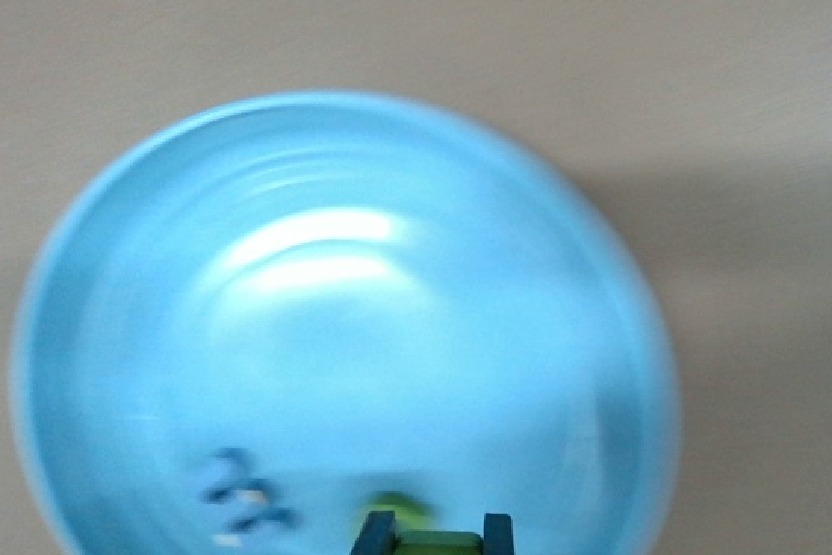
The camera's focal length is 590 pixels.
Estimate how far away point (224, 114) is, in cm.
15.7
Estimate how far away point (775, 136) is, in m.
0.177
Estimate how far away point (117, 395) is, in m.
0.198
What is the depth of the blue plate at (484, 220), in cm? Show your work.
Physical size ≈ 20.6 cm
Edges: (11, 365), (669, 343)
Apparent size = √((669 − 11)² + (365 − 343)²) = 658 px
Distance from the camera = focal length × physical size / apparent size = 590 × 20.6 / 658 = 18.5 cm
